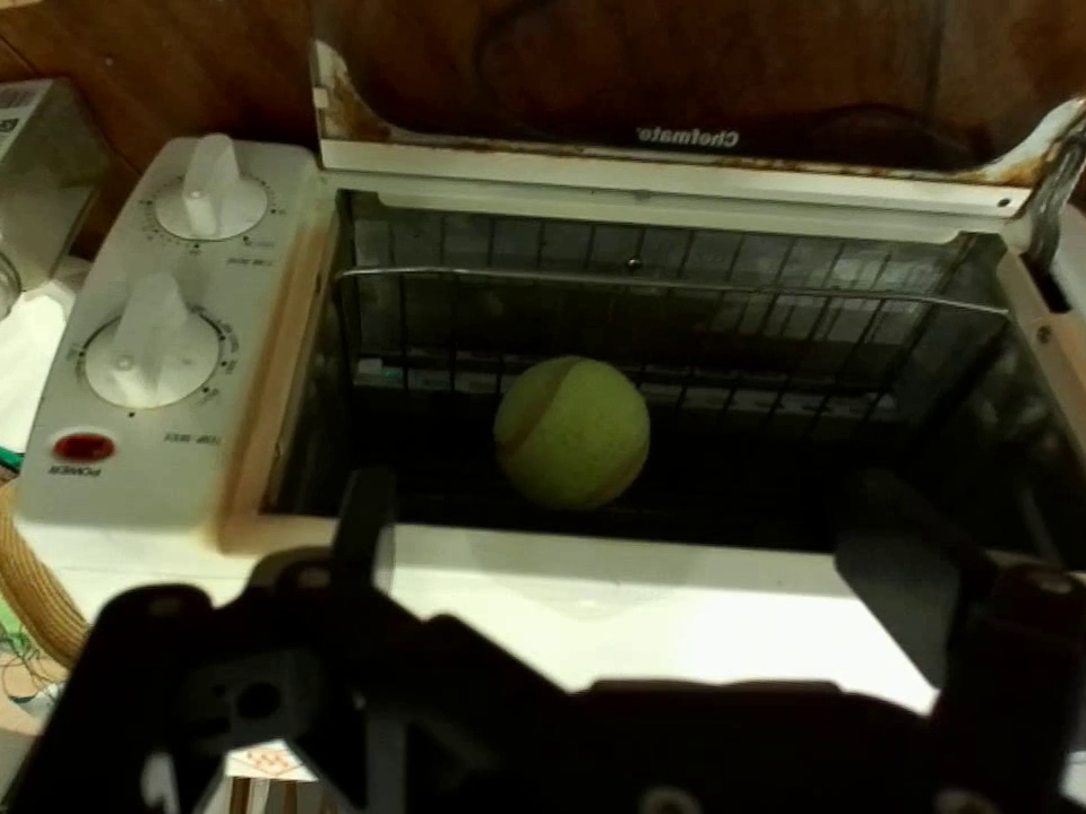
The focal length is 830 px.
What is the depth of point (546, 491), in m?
0.333
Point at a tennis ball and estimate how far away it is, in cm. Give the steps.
Pixel: (569, 427)
Edge pixels: (516, 488), (626, 378)
Size in pixels = √((626 - 516)² + (488 - 378)²) = 156 px
Actual size ≈ 6.2 cm
Depth = focal length × actual size / size in pixels = 830 × 6.2 / 156 = 33.0 cm
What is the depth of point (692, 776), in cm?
7.6
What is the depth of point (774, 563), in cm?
23.2
